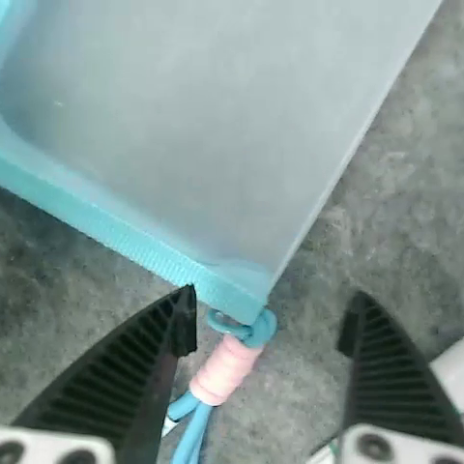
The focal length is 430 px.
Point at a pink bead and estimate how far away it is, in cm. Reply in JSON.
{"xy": [224, 371], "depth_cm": 16.6}
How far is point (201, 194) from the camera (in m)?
0.170
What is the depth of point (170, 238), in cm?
17.0
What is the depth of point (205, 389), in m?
0.170
